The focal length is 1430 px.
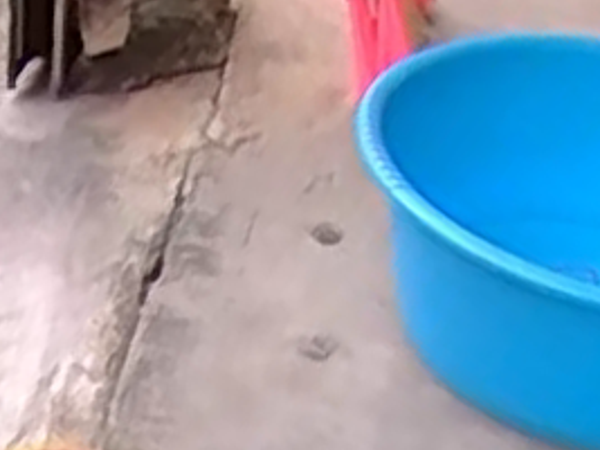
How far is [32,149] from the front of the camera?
1.06 m

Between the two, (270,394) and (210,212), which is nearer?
(270,394)

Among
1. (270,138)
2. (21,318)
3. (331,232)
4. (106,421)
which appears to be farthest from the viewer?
(270,138)

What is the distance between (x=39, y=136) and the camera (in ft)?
3.55

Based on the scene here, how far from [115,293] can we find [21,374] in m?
0.09

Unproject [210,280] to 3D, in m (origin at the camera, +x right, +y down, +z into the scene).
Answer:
(-0.056, 0.034, 0.891)

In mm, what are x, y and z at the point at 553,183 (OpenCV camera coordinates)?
(169, -27, 960)

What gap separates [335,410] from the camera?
79.3 centimetres

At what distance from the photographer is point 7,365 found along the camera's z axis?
0.82 meters

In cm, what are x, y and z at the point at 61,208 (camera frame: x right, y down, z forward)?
(-16.3, -1.1, 98.5)

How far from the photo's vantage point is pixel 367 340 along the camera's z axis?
84.7cm

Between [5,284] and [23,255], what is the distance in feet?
0.14

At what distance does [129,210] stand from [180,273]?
0.09 m

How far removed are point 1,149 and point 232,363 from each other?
323 millimetres

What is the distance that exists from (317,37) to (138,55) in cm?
16.6

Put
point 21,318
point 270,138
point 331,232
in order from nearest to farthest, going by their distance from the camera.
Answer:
point 21,318 → point 331,232 → point 270,138

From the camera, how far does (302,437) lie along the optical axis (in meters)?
0.77

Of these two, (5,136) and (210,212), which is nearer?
(210,212)

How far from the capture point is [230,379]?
0.82 metres

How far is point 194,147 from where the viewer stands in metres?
1.04

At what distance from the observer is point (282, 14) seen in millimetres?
1284

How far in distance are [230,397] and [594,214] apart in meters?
0.29

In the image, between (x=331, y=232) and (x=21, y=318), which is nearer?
(x=21, y=318)
